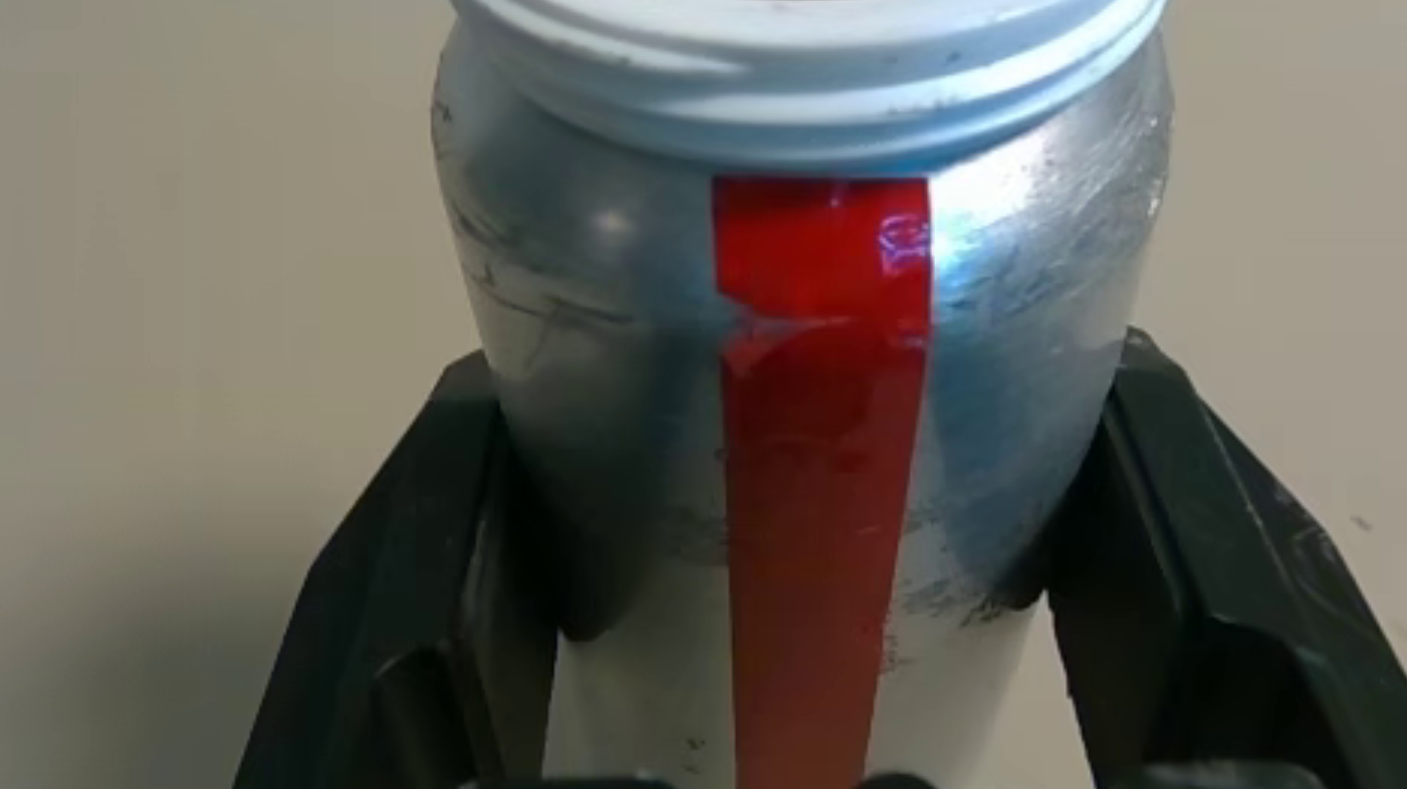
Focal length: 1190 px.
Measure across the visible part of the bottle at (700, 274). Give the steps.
Actual size ≈ 4.7 cm
Endpoints: (465, 274), (1137, 274)
Apparent size = 1137 - 465 = 672 px
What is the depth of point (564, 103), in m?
0.072
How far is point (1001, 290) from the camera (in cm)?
7.4
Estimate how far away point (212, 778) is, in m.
0.173
